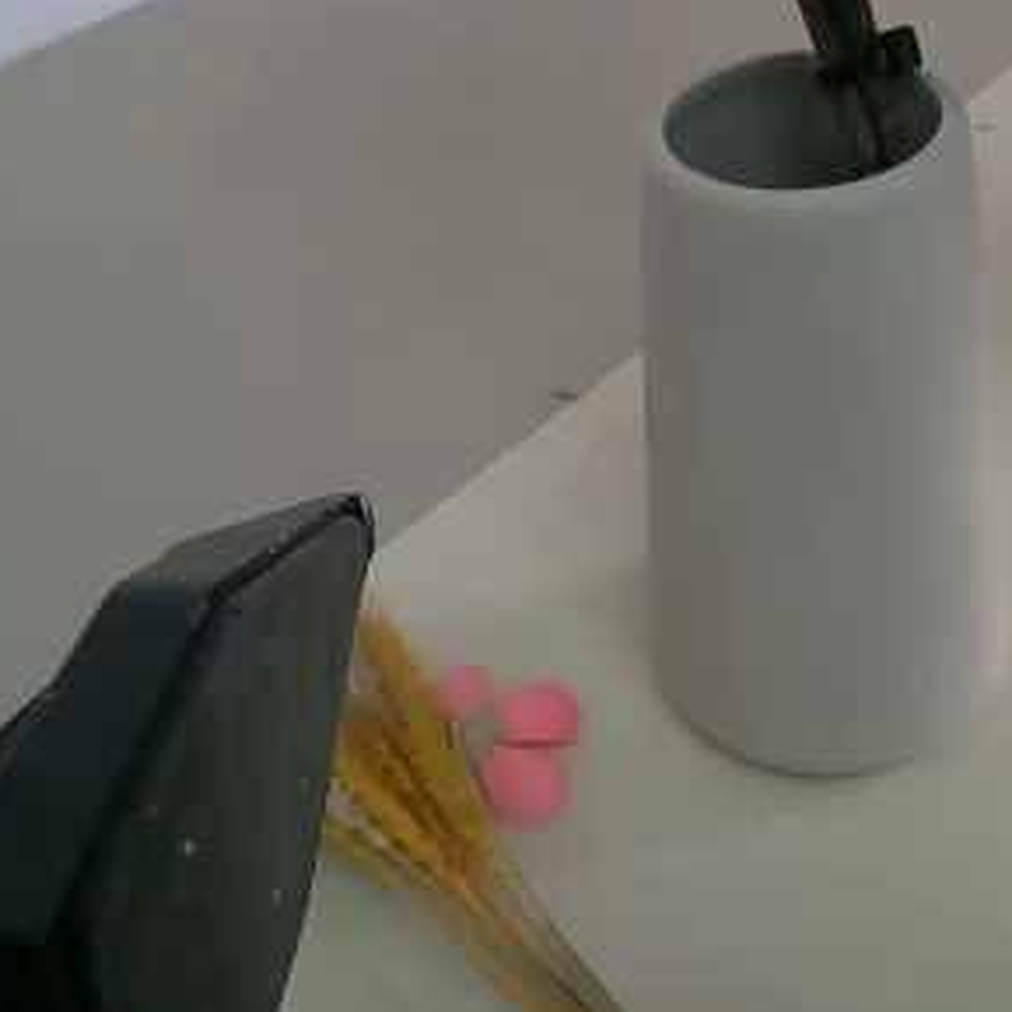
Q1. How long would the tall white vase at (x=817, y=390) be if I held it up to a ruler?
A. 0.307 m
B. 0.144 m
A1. B

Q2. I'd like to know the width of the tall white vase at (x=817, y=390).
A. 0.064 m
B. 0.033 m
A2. A

